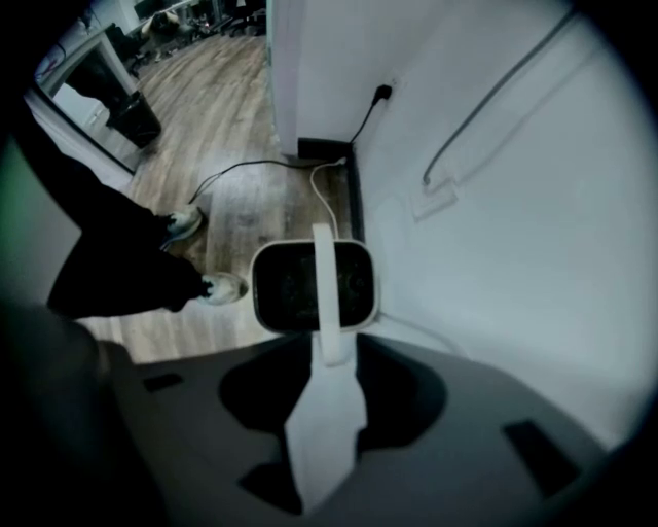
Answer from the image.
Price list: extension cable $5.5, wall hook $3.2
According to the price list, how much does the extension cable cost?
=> $5.5
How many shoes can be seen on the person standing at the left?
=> Two
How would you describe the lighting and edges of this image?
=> The image is rather dim and slightly soft, with dark vignetting around its corners.
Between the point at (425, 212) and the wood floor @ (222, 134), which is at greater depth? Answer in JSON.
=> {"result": "wood floor @ (222, 134)"}
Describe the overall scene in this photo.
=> A fisheye view looks down at an indoor space with wood-look flooring and a plain pale wall on the right. A light-rimmed, dark-centred object with a pale strip across it sits in the middle, with cables running near the wall. A person's legs in dark trousers come in from the left, and a room with a dark bin and other items is visible at the top left.
